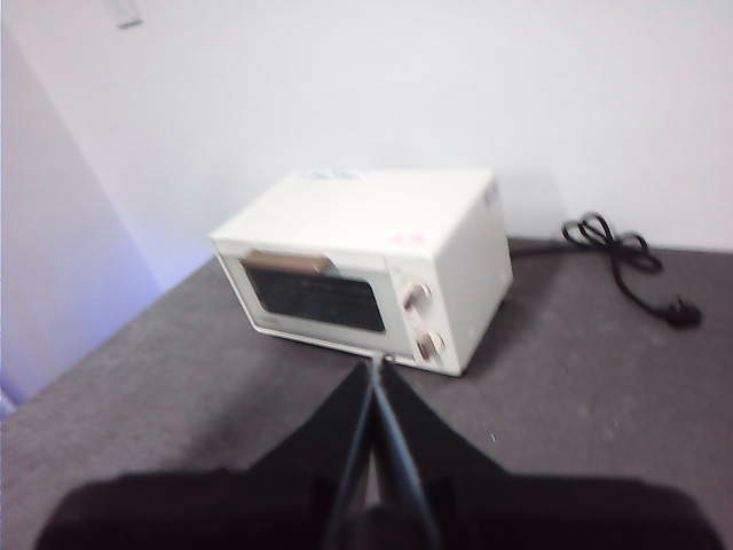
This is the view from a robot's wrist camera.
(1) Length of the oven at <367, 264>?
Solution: 42.0 centimeters
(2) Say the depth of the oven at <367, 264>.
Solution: 59.5 centimeters
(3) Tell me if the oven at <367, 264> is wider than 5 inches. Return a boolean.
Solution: True
